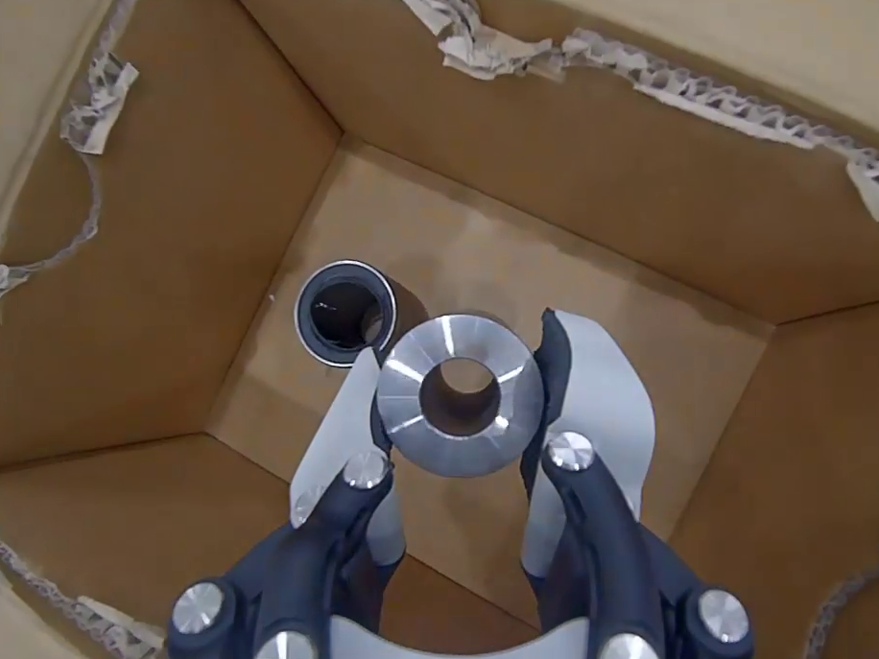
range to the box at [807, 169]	0.121 m
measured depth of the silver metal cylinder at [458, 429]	0.097 m
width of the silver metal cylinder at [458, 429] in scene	0.036 m
